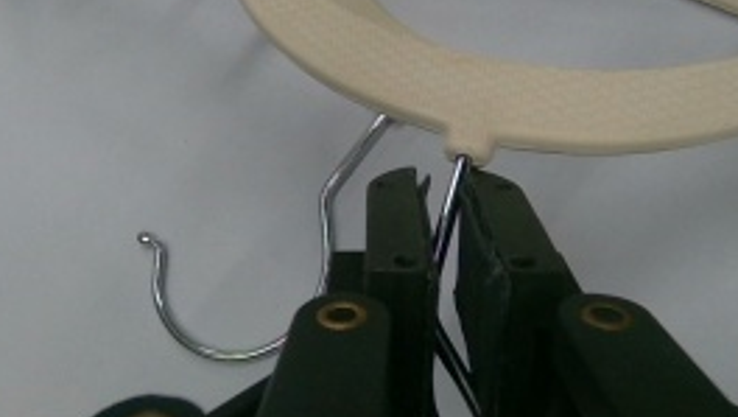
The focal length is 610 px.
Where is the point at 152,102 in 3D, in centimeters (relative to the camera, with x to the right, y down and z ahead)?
(-6.4, -3.1, 17.8)

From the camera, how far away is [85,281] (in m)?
0.16

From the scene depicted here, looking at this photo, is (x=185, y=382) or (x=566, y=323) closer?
(x=566, y=323)

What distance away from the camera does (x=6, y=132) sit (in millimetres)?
186

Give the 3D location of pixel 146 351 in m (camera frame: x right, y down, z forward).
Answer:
(-0.055, 0.035, 0.152)

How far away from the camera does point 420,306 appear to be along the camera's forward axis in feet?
0.26

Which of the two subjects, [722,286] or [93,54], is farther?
[93,54]

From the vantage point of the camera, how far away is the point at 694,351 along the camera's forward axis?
0.416 feet

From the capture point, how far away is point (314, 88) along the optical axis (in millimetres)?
168

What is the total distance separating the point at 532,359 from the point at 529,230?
17mm

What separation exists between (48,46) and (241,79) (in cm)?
7.1

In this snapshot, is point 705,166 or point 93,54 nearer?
point 705,166

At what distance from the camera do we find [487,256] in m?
0.08

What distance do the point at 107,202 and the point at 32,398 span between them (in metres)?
0.05

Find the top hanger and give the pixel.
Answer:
(566, 102)

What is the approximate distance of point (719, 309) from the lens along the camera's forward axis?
128 millimetres

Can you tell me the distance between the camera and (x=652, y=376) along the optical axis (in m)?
0.06

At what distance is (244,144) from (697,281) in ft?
0.38
